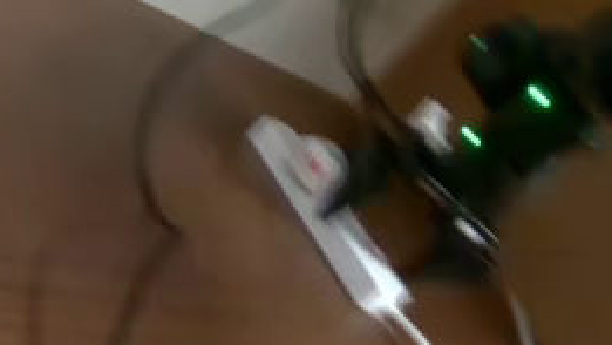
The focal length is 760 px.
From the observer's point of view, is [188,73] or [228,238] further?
[188,73]

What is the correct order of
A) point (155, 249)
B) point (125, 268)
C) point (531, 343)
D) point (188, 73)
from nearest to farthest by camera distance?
point (125, 268) < point (155, 249) < point (188, 73) < point (531, 343)

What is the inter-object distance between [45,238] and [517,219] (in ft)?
2.34

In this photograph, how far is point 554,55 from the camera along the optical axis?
60.0 centimetres

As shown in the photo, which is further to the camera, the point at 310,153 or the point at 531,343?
the point at 531,343

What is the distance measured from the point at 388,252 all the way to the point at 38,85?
43.6 centimetres

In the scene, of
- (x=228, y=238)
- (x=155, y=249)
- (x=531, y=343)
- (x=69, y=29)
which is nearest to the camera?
(x=155, y=249)

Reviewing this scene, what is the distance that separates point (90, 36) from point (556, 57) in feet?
1.20

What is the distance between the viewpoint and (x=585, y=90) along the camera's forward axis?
590 millimetres

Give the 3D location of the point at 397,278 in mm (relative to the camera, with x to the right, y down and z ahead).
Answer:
(78, 93, 715)

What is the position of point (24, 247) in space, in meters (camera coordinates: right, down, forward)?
(-0.145, 0.039, 0.379)

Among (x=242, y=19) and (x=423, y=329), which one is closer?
(x=423, y=329)

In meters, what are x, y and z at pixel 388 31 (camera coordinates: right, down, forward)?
(0.111, -0.199, 1.099)

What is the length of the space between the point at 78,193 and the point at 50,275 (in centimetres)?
8.2

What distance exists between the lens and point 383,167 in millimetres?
636

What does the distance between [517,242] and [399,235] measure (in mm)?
175

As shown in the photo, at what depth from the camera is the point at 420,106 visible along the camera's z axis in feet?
3.71

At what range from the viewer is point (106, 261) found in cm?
42.7

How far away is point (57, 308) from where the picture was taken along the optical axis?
367 mm

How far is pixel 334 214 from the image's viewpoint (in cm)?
67.6

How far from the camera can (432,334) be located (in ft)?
2.43

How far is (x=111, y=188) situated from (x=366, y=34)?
2.159 ft

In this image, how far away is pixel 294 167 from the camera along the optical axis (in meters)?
0.70
